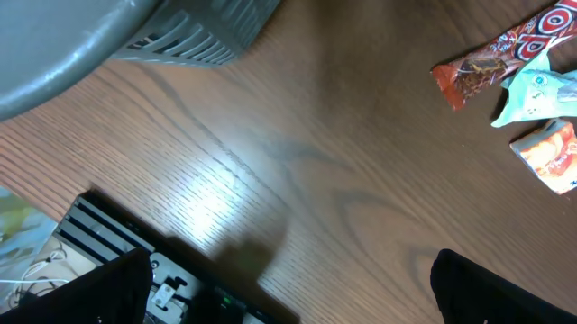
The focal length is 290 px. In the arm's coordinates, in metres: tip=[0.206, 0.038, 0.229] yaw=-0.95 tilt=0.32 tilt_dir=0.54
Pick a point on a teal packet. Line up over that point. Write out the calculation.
Teal packet: at (542, 89)
Spot straight below the gripper: (284, 162)
Offset right in the image ≈ 0.248 m
Offset up in the image ≈ 0.081 m
Image right, in the arm's axes = (cos(yaw), sin(yaw)) = (cos(-0.95), sin(-0.95)) = (0.582, -0.813)
Image up, in the arm's axes = (-sin(yaw), cos(yaw)) = (0.813, 0.582)
Move = offset right × image right + offset up × image up = 0.248 × (0.582, -0.813) + 0.081 × (0.813, 0.582) = (0.210, -0.154) m
New position = tip + move = (0.206, 0.038) + (0.210, -0.154) = (0.416, -0.116) m
Length of the move = √(0.210² + (-0.154)²) = 0.260 m
Lined up to begin with (within 0.02 m)? 0.260 ≥ 0.02, so no
